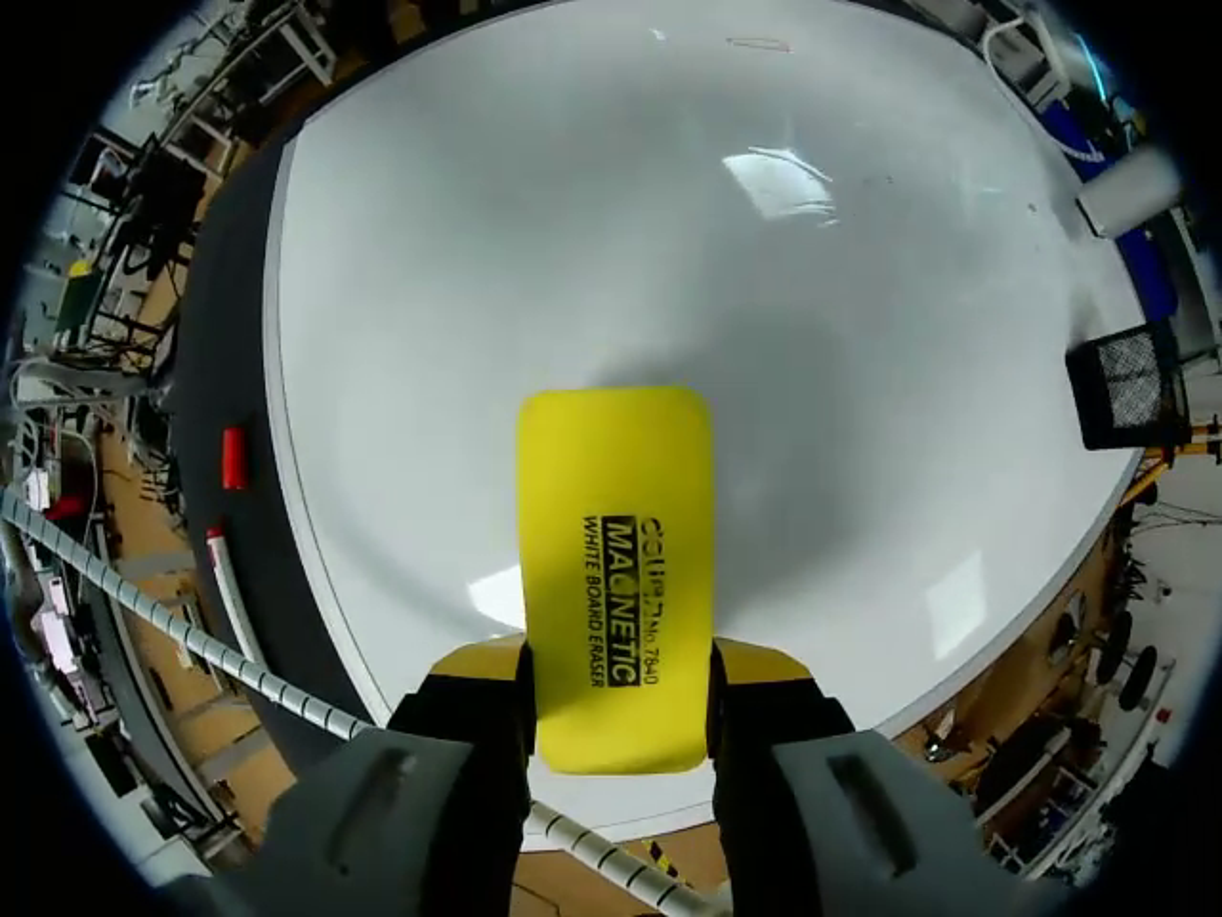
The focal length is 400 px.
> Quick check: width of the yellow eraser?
About 43 millimetres across.
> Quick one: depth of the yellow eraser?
About 89 millimetres from the camera.
